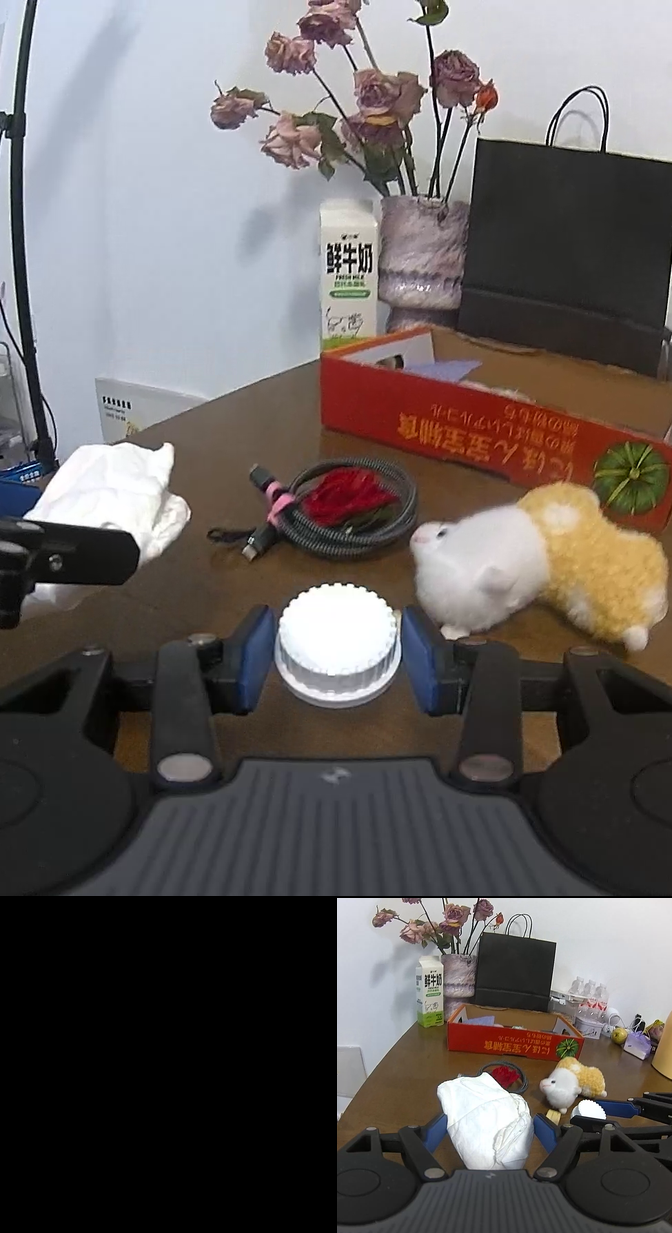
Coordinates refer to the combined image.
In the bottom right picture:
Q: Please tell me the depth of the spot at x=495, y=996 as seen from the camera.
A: about 604 millimetres
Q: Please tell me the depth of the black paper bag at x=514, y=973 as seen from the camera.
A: about 576 millimetres
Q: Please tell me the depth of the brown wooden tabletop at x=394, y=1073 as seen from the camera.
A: about 329 millimetres
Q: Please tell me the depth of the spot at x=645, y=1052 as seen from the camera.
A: about 571 millimetres
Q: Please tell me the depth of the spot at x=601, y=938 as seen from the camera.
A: about 613 millimetres
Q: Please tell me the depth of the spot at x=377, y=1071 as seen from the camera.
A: about 325 millimetres
